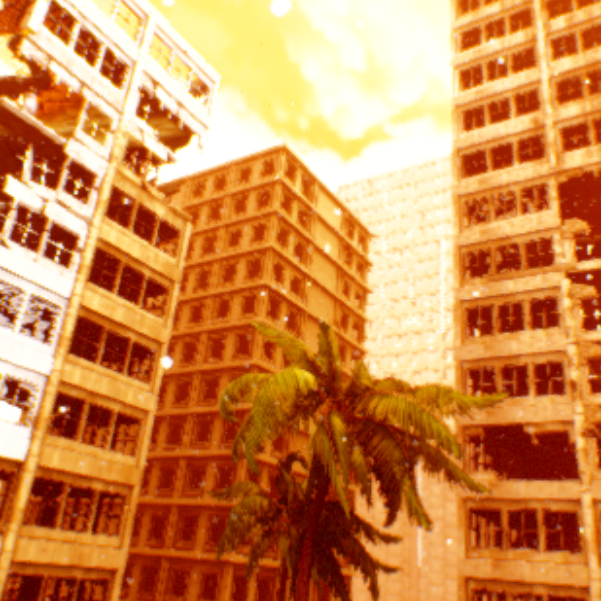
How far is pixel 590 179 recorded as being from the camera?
3045 cm

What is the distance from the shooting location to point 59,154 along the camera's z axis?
25.3 metres

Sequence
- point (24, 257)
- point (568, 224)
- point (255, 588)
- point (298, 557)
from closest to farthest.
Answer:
point (298, 557)
point (24, 257)
point (568, 224)
point (255, 588)

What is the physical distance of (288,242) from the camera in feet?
158

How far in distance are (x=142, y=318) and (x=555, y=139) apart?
21569 mm

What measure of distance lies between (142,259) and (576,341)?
1889 cm

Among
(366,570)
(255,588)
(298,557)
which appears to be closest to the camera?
(298,557)

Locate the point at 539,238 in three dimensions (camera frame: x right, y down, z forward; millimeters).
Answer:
(11233, -2969, 28925)

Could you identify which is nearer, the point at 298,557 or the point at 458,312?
the point at 298,557

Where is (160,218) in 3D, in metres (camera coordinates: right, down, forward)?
(-6.43, -3.81, 28.61)

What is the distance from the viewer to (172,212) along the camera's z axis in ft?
96.2

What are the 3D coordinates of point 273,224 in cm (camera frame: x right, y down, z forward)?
(-204, -580, 4678)

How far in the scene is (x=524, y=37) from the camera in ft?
111

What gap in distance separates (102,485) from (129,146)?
15.5 metres

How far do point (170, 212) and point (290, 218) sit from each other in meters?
20.0

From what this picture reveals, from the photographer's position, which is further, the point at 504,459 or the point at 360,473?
the point at 504,459

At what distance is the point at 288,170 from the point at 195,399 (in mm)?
20652

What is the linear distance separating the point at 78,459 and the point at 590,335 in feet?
68.7

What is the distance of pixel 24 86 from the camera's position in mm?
31236

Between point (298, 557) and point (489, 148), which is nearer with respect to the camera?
point (298, 557)

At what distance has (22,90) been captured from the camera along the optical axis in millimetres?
31525

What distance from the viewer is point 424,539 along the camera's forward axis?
234ft

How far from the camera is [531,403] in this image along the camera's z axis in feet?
86.2
